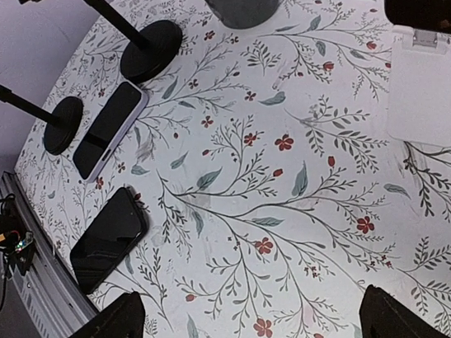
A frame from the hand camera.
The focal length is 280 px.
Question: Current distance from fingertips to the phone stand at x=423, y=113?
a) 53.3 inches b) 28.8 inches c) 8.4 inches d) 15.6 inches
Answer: c

